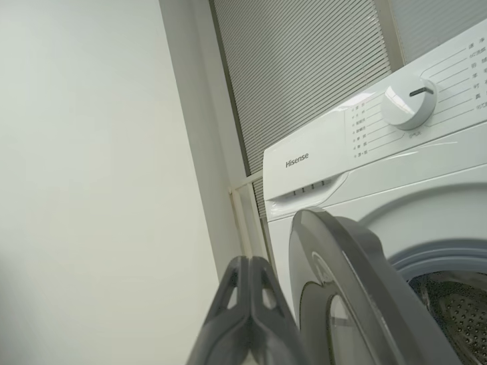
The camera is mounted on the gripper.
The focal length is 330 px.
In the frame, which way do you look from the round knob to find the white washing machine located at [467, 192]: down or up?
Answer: down
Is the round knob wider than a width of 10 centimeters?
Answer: no
